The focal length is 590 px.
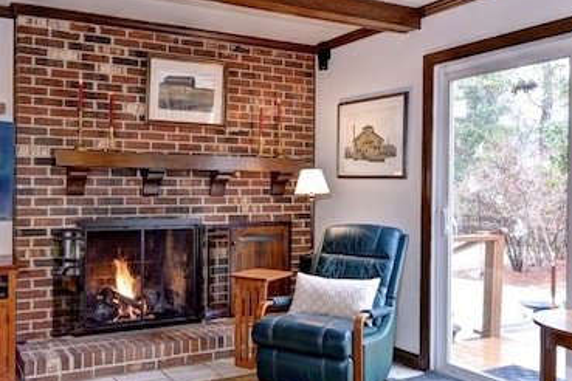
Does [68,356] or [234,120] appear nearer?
[68,356]

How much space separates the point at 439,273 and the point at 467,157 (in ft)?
2.58

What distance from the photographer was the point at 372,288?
3.63 meters

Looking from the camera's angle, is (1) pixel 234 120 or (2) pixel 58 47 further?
(1) pixel 234 120

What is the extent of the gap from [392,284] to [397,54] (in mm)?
1704

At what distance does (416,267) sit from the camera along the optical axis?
4224 millimetres

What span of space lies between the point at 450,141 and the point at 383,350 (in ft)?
4.76

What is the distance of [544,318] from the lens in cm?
279

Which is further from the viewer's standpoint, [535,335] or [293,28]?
[293,28]

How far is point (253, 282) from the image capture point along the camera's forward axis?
3956mm

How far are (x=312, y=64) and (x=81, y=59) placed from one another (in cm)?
199

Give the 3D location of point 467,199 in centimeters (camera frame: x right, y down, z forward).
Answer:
(115, 6, 395)

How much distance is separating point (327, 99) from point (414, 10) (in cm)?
110

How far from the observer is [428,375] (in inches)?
157

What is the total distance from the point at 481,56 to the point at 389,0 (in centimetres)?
69

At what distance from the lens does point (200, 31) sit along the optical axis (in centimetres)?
455

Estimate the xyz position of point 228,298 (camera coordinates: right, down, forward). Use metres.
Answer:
(-0.47, 0.87, 4.70)

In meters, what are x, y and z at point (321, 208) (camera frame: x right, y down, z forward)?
(0.29, 0.16, 5.08)

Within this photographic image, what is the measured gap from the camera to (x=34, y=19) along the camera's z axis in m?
3.89

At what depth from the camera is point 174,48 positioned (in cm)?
448

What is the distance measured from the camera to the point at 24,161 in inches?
151
